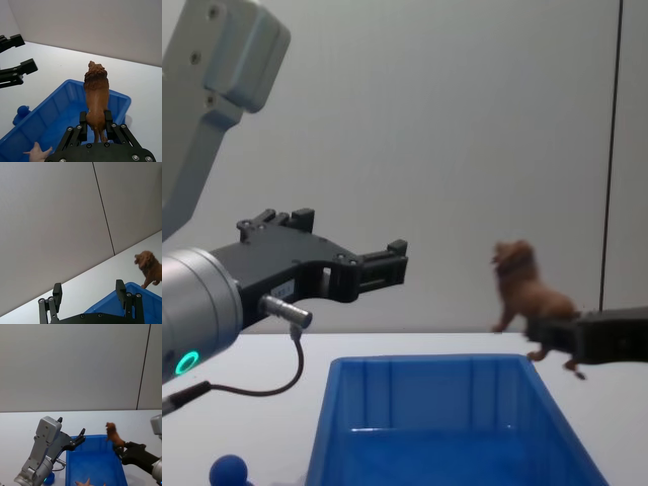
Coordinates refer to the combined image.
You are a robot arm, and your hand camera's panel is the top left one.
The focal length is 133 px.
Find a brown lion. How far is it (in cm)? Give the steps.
Pixel: (96, 89)
Opposite edges: (86, 101), (108, 101)
Size in pixels = 108 - 86 = 22 px
Actual size ~ 2.7 cm
Distance = focal length * actual size / size in pixels = 133 * 2.7 / 22 = 16.3 cm
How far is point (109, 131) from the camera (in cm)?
14.4
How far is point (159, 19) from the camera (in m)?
0.405
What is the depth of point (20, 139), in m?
0.264
